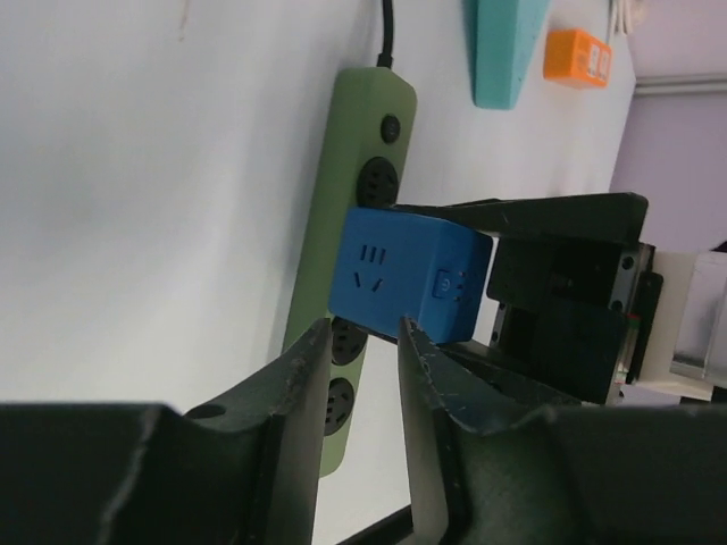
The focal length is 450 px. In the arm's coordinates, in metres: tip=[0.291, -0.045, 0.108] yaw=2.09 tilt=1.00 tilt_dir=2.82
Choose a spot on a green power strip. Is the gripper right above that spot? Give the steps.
Green power strip: at (372, 112)
Spot straight below the gripper: (210, 266)
Error right in the picture ≈ 0.090 m
Error up in the picture ≈ 0.069 m
Picture right, in the arm's axes = (cos(yaw), sin(yaw)) = (cos(2.09), sin(2.09)) = (-0.496, 0.868)
Picture up, in the arm's axes = (-sin(yaw), cos(yaw)) = (-0.868, -0.496)
Move = error right × picture right + error up × picture up = 0.090 × (-0.496, 0.868) + 0.069 × (-0.868, -0.496) = (-0.105, 0.044) m
Goal = tip + move = (0.291, -0.045) + (-0.105, 0.044) = (0.186, -0.001) m
Length of the move = √((-0.105)² + 0.044²) = 0.114 m
Lined up (within 0.02 m)? 0.114 ≥ 0.02, so no
